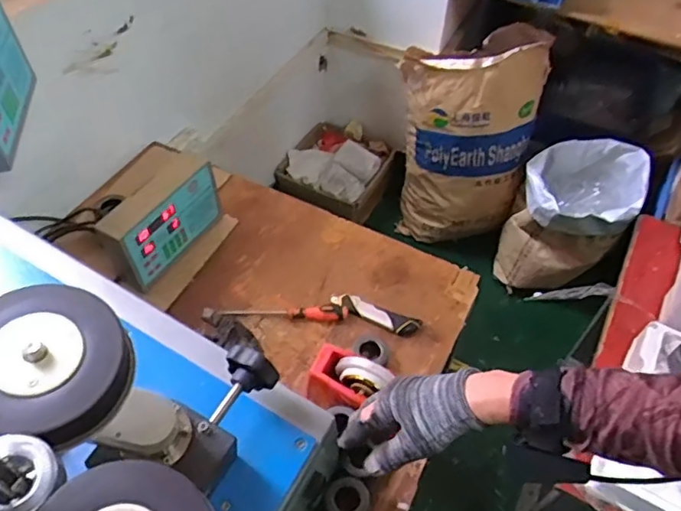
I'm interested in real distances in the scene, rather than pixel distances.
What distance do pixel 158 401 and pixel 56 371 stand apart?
0.427 ft

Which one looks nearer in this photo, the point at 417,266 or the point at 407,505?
the point at 407,505

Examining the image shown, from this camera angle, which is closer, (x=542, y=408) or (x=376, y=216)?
(x=542, y=408)

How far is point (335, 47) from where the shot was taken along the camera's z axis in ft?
5.907

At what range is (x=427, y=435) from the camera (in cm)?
48.2

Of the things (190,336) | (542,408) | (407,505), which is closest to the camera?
(542,408)

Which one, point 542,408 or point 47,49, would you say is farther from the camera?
point 47,49

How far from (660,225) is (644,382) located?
802 millimetres

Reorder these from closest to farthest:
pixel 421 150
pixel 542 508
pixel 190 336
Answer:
pixel 190 336 → pixel 542 508 → pixel 421 150

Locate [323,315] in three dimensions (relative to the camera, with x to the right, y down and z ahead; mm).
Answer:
(-30, 103, 976)

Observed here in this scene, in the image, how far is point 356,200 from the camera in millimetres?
1801

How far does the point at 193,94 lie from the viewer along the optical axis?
52.98 inches

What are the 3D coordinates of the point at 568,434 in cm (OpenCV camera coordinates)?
(18.0, 14.1, 44.6)

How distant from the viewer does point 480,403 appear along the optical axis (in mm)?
460

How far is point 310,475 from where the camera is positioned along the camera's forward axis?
674 millimetres

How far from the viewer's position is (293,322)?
985 millimetres

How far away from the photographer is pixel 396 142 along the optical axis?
6.337 ft

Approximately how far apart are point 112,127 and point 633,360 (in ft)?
3.395

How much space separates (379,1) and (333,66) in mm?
272

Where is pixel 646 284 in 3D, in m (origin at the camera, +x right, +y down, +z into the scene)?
(0.540, 0.051, 1.000)

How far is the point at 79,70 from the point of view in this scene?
1.025 m

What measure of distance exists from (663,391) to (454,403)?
0.509 ft

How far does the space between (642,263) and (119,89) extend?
41.30 inches
